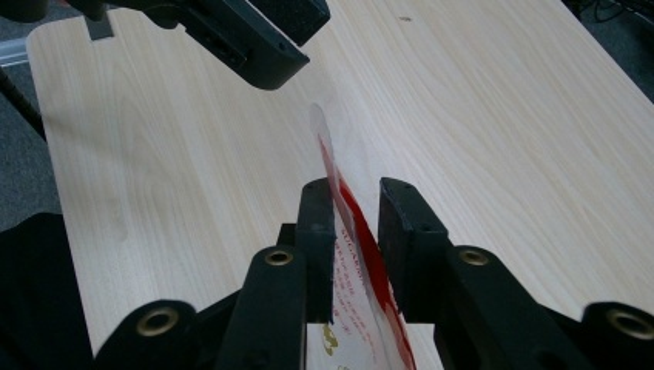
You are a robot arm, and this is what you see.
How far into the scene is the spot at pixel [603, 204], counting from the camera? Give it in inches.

The spot at pixel [603, 204] sits about 12.8 in away.

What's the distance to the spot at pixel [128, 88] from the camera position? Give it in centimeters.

31.2 cm, roughly.

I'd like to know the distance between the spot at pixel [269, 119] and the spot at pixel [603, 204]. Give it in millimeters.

Around 336 mm, point to point.

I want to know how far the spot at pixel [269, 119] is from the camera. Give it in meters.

I'd say 0.317 m.

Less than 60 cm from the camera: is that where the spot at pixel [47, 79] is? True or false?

true

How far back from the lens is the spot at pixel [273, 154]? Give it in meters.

I'd estimate 0.305 m.

